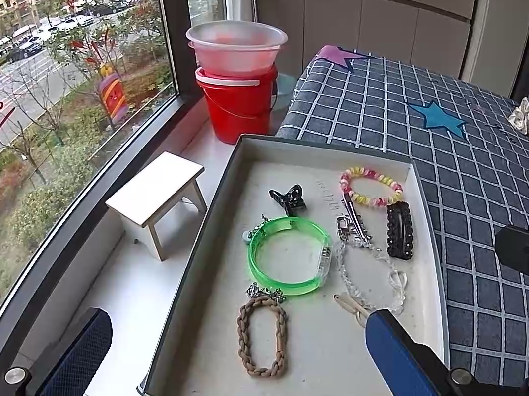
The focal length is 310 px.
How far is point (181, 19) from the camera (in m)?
1.045
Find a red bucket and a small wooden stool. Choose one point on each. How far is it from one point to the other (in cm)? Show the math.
Red bucket: at (237, 108), depth ≈ 115.4 cm
Small wooden stool: at (157, 194), depth ≈ 88.3 cm
Gap across the image ≈ 44.0 cm
Depth gap = 115.4 − 88.3 = 27.1 cm
Straight-line distance = √(gap across the image² + depth gap²) = √(44.0² + 27.1²) = 51.7 cm
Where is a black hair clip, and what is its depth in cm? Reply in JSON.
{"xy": [399, 230], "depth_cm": 27.6}
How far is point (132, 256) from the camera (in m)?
0.985
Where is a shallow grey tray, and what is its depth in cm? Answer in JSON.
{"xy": [405, 338], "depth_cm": 8.3}
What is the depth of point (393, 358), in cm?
8.3
